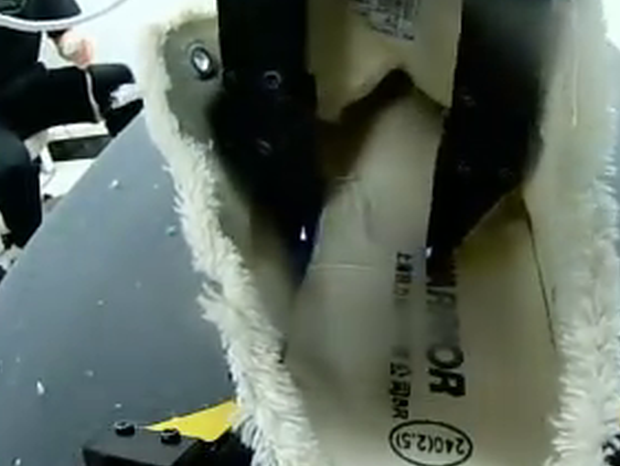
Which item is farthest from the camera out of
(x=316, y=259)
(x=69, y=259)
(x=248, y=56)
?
(x=69, y=259)

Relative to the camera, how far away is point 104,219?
0.211 metres

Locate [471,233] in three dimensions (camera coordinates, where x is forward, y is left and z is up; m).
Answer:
(0.123, -0.044, 0.000)

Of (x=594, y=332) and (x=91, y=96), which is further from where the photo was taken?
(x=91, y=96)

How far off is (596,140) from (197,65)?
3.85 inches

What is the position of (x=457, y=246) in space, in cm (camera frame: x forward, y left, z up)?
(12.4, -4.0, -0.4)

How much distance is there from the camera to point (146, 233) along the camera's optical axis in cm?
19.7

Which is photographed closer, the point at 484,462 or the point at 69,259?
the point at 484,462

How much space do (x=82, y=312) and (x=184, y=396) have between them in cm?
6.3

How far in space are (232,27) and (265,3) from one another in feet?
0.035

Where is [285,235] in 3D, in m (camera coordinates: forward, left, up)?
(0.132, 0.007, -0.001)

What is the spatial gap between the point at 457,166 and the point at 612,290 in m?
0.052

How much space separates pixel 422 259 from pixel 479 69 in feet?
0.177

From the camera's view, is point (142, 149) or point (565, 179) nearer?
point (565, 179)

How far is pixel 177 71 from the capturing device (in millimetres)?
111

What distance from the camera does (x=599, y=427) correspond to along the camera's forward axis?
6.1 centimetres

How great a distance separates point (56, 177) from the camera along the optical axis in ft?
5.905

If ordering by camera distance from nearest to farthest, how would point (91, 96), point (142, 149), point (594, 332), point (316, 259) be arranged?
point (594, 332), point (316, 259), point (142, 149), point (91, 96)

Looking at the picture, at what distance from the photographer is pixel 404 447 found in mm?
89

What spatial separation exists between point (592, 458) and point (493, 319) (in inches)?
1.96

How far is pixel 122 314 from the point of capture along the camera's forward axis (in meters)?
0.161

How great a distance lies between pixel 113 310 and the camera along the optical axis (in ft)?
0.538

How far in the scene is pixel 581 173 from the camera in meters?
0.078
